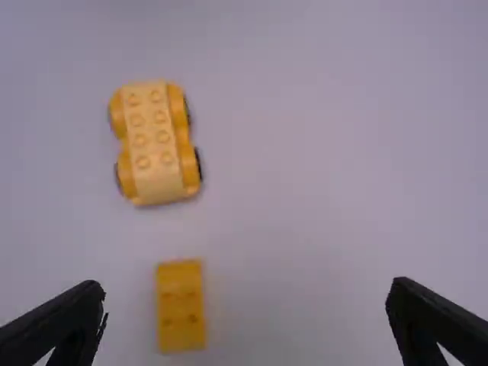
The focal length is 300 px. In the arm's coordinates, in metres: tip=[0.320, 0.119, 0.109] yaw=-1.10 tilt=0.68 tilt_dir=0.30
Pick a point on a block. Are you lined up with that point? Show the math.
Block: at (181, 306)
Going straight down, the gripper lands at: (222, 269)
Error right in the picture ≈ -0.030 m
Error up in the picture ≈ -0.024 m
Picture right, in the arm's axes = (cos(yaw), sin(yaw)) = (cos(-1.10), sin(-1.10)) = (0.454, -0.891)
Picture up, in the arm's axes = (-sin(yaw), cos(yaw)) = (0.891, 0.454)
Move = error right · picture right + error up · picture up = -0.030 · (0.454, -0.891) + (-0.024) · (0.891, 0.454) = (-0.035, 0.016) m
Goal = tip + move = (0.320, 0.119) + (-0.035, 0.016) = (0.285, 0.135) m
Distance to move = √((-0.035)² + 0.016²) = 0.038 m
Lined up (within 0.02 m)? 0.038 ≥ 0.02, so no
